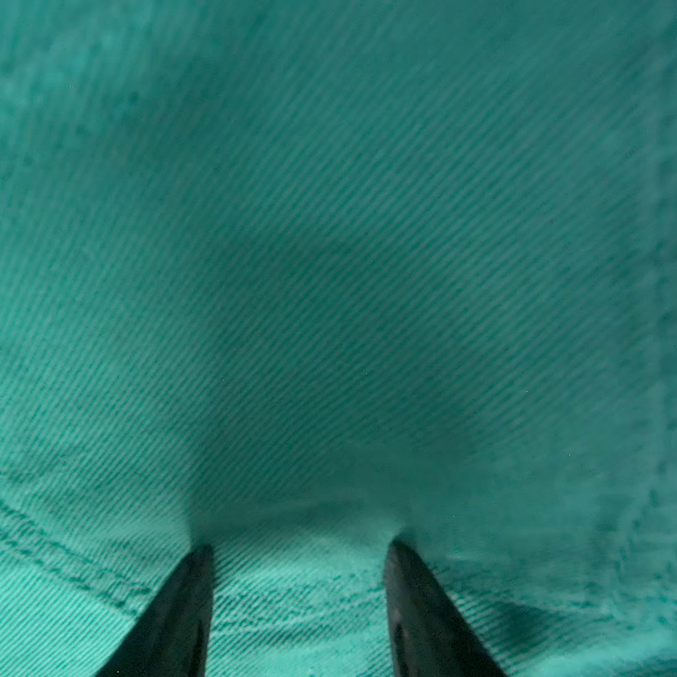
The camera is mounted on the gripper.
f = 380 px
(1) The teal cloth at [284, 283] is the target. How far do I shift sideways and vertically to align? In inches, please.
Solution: left by 0.1 / up by 2.5
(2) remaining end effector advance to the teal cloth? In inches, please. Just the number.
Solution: 0.4
